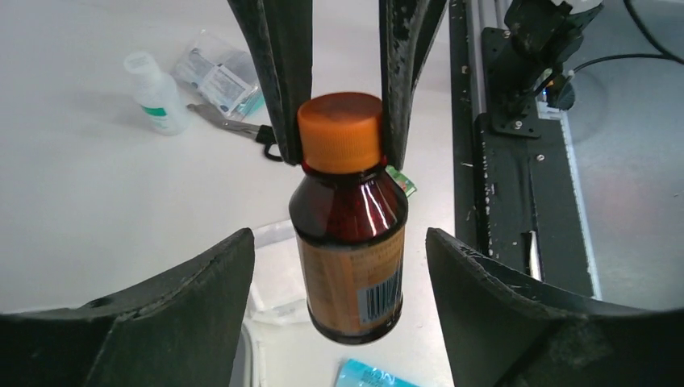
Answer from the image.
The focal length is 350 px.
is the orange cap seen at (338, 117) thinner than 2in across yes
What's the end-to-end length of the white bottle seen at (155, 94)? 4in
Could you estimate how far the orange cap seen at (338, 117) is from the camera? 4in
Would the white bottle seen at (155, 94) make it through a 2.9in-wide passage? yes
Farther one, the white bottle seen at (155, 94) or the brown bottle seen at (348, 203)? the white bottle
